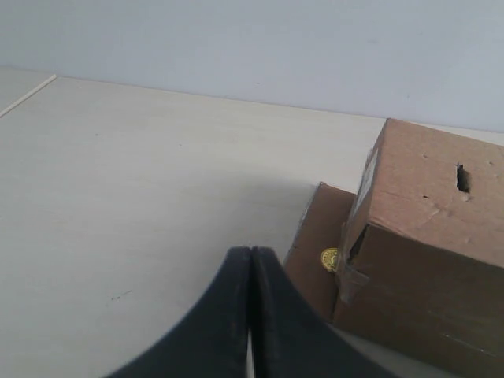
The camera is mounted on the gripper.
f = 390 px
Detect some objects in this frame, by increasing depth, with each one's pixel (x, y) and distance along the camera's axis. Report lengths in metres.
brown cardboard box: [420, 275], 0.268 m
round gold object: [328, 257], 0.378 m
brown cardboard box: [320, 228], 0.414 m

